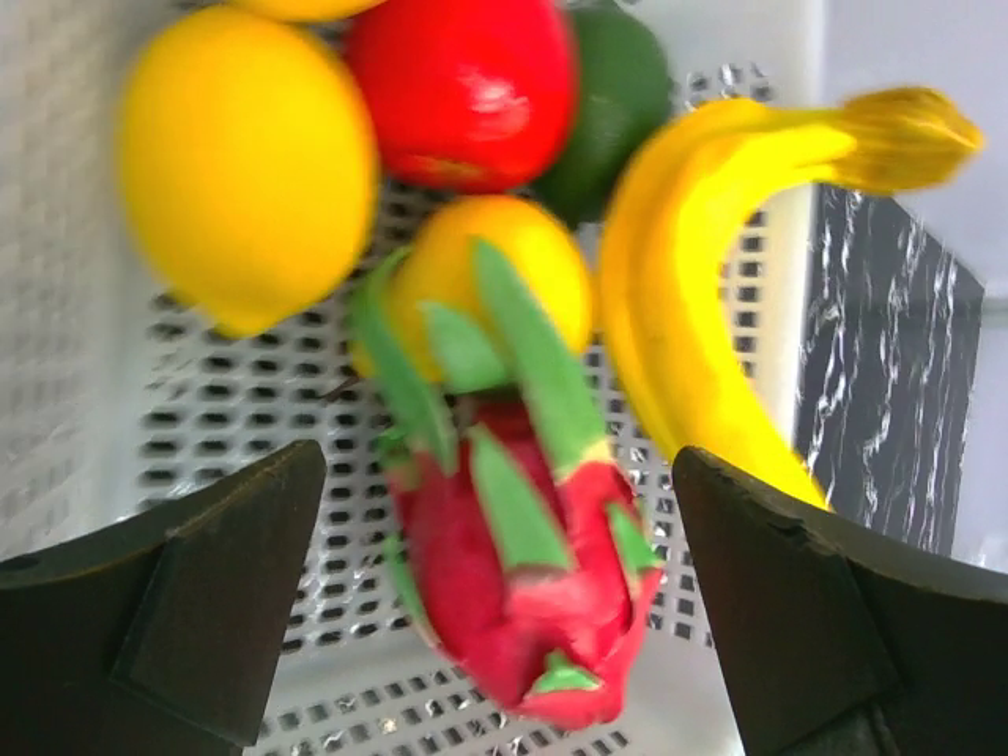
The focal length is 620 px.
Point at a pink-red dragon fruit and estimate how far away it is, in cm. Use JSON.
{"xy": [529, 575], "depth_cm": 18.8}
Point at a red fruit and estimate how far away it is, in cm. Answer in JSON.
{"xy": [466, 82], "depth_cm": 18.5}
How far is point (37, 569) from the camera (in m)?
0.071
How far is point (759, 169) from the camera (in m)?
0.207
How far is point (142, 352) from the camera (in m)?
0.194
